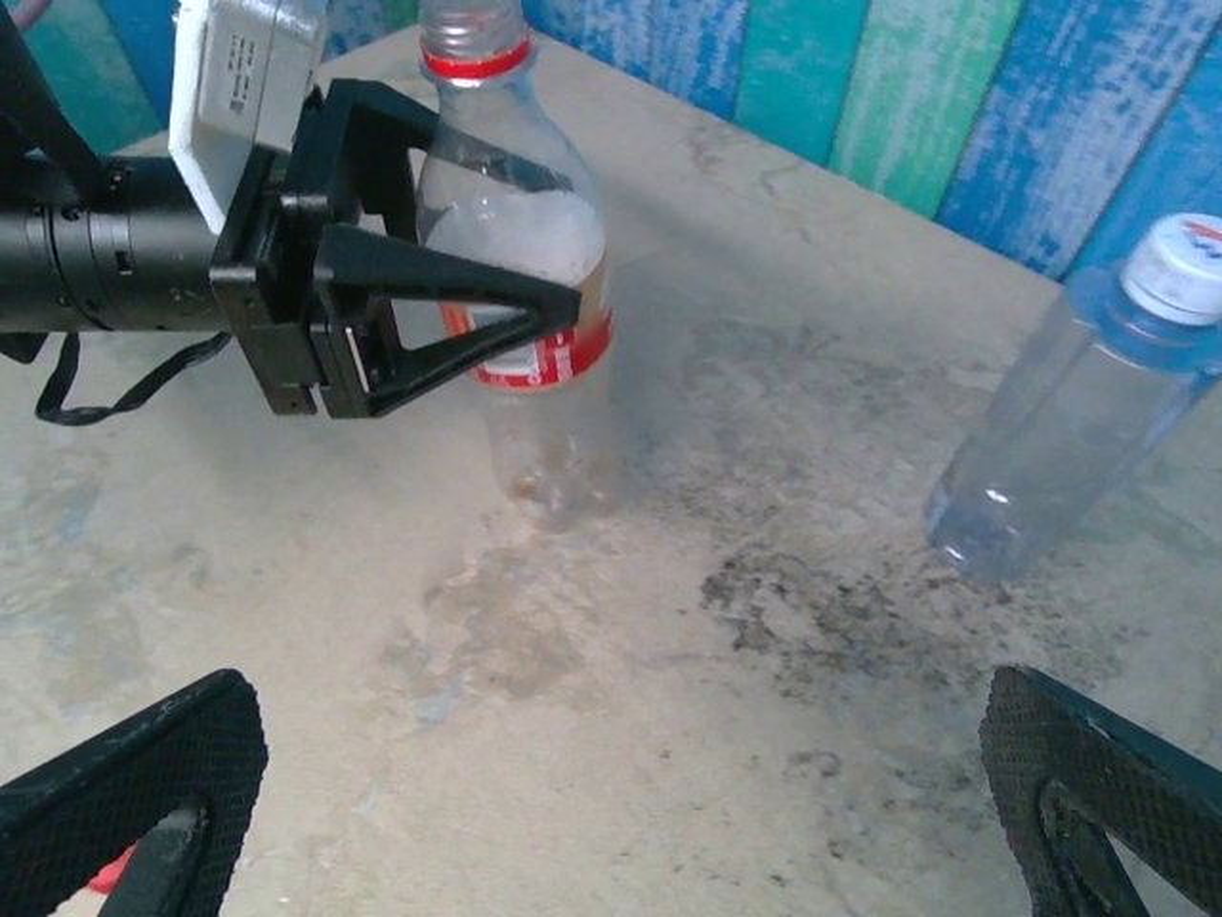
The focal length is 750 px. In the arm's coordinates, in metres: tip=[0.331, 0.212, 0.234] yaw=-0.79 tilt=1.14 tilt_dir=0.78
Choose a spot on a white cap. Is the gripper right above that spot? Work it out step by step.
White cap: pixel (1182, 268)
Spot straight below the gripper: (627, 913)
Offset right in the picture ≈ 0.163 m
Offset up in the picture ≈ 0.143 m
Picture right, in the arm's axes = (cos(yaw), sin(yaw)) = (cos(-0.79), sin(-0.79)) = (0.704, -0.710)
Picture up, in the arm's axes = (-sin(yaw), cos(yaw)) = (0.710, 0.704)
Move = offset right * picture right + offset up * picture up = 0.163 * (0.704, -0.710) + 0.143 * (0.710, 0.704) = (0.216, -0.015) m
New position = tip + move = (0.331, 0.212) + (0.216, -0.015) = (0.547, 0.197) m
Distance to move = sqrt(0.216^2 + (-0.015)^2) = 0.217 m
Lined up (within 0.02 m)? 0.217 >= 0.02, so no
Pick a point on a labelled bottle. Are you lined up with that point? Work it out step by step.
Labelled bottle: pixel (518, 251)
Spot straight below the gripper: (627, 913)
Offset right in the picture ≈ -0.033 m
Offset up in the picture ≈ 0.160 m
Picture right, in the arm's axes = (cos(yaw), sin(yaw)) = (cos(-0.79), sin(-0.79)) = (0.704, -0.710)
Picture up, in the arm's axes = (-sin(yaw), cos(yaw)) = (0.710, 0.704)
Move = offset right * picture right + offset up * picture up = -0.033 * (0.704, -0.710) + 0.160 * (0.710, 0.704) = (0.090, 0.136) m
New position = tip + move = (0.331, 0.212) + (0.090, 0.136) = (0.421, 0.348) m
Distance to move = sqrt(0.090^2 + 0.136^2) = 0.163 m
Lined up (within 0.02 m)? 0.163 >= 0.02, so no
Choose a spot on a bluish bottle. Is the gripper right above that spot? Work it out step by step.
Bluish bottle: pixel (1070, 423)
Spot straight below the gripper: (627, 913)
Offset right in the picture ≈ 0.157 m
Offset up in the picture ≈ 0.137 m
Picture right, in the arm's axes = (cos(yaw), sin(yaw)) = (cos(-0.79), sin(-0.79)) = (0.704, -0.710)
Picture up, in the arm's axes = (-sin(yaw), cos(yaw)) = (0.710, 0.704)
Move = offset right * picture right + offset up * picture up = 0.157 * (0.704, -0.710) + 0.137 * (0.710, 0.704) = (0.208, -0.015) m
New position = tip + move = (0.331, 0.212) + (0.208, -0.015) = (0.539, 0.197) m
Distance to move = sqrt(0.208^2 + (-0.015)^2) = 0.209 m
Lined up (within 0.02 m)? 0.209 >= 0.02, so no
